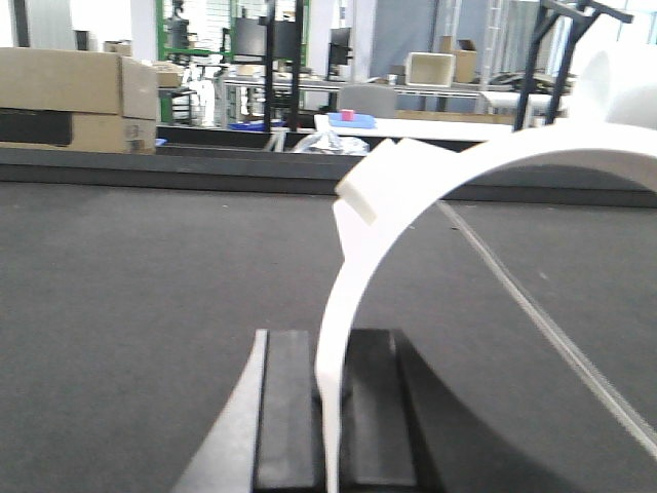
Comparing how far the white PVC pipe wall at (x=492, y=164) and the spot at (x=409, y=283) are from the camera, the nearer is the white PVC pipe wall at (x=492, y=164).
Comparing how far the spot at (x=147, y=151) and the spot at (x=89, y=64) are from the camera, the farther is the spot at (x=147, y=151).
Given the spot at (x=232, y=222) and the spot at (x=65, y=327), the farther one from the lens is the spot at (x=232, y=222).
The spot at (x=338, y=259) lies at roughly 32.9 inches from the camera.
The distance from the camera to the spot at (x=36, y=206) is 39.0 inches.
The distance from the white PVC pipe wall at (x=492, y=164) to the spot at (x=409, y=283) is 26.3 inches.
